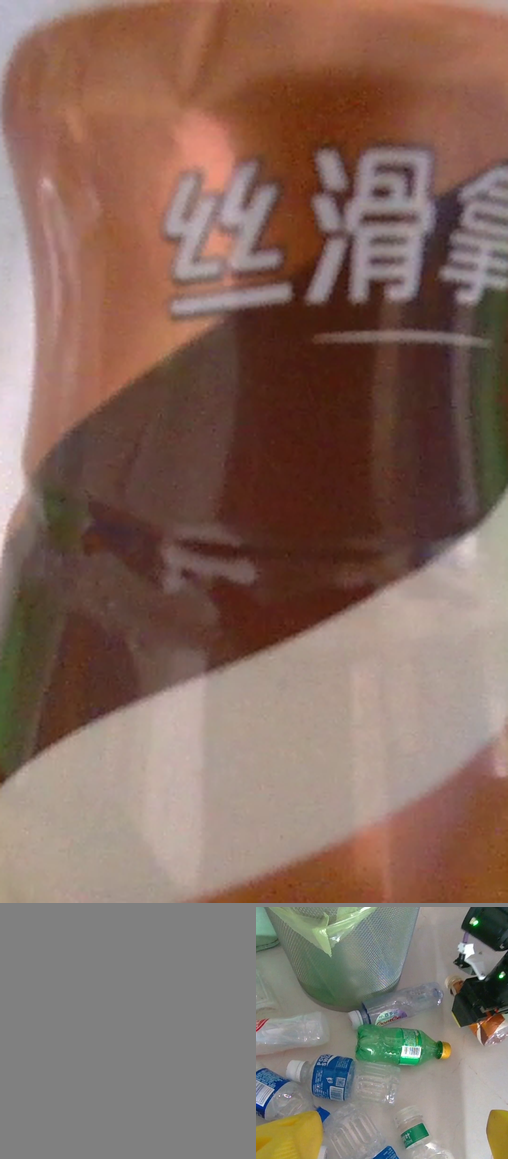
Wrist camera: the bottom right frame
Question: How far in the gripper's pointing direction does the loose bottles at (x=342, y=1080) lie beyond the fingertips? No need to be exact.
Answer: 17 centimetres

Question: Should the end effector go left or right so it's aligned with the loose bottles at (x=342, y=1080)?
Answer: left

